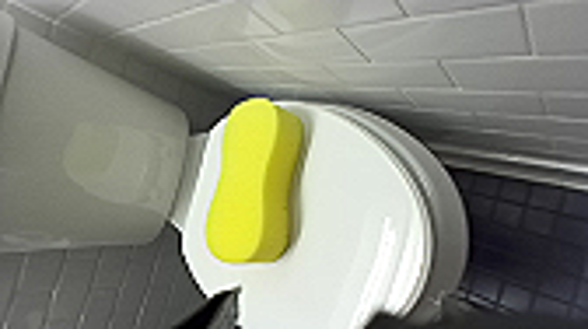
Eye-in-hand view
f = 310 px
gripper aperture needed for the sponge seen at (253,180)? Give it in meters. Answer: 0.104m
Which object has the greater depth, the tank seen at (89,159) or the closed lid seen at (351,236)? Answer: The tank
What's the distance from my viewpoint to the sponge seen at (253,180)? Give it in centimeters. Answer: 42.4cm
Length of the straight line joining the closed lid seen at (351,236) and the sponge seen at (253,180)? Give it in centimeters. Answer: 15.0cm
